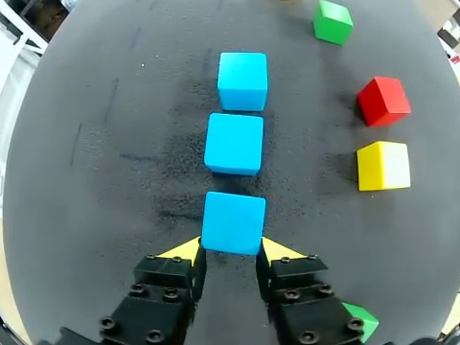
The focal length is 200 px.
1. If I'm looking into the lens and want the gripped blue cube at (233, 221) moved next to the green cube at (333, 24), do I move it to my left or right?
left
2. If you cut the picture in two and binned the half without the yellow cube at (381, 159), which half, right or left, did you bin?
left
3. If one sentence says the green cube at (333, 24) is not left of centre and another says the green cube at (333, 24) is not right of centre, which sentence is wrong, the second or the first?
the second
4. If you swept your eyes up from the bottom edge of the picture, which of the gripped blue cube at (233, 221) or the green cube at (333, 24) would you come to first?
the gripped blue cube
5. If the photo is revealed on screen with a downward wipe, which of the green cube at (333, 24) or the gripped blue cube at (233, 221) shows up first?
the green cube
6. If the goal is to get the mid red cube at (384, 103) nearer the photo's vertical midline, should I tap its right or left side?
right
